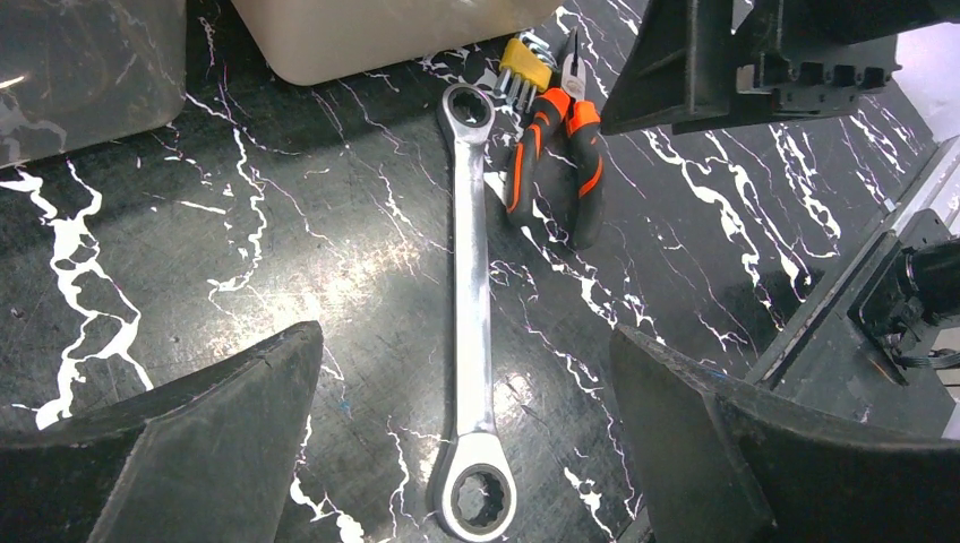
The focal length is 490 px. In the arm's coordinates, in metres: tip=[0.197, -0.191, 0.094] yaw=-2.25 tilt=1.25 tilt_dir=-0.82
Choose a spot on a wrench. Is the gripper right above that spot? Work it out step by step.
Wrench: pixel (474, 453)
Going straight down, the gripper lands at: (391, 372)
Error right in the picture ≈ 0.038 m
Error up in the picture ≈ -0.034 m
Picture right, in the arm's axes = (cos(yaw), sin(yaw)) = (cos(-2.25), sin(-2.25)) = (-0.628, -0.778)
Picture up, in the arm's axes = (-sin(yaw), cos(yaw)) = (0.778, -0.628)
Move = error right × picture right + error up × picture up = 0.038 × (-0.628, -0.778) + (-0.034) × (0.778, -0.628) = (-0.050, -0.008) m
Target = tip + move = (0.197, -0.191) + (-0.050, -0.008) = (0.147, -0.199) m
Length of the move = √((-0.050)² + (-0.008)²) = 0.051 m
Lined up (within 0.02 m)? 0.051 ≥ 0.02, so no
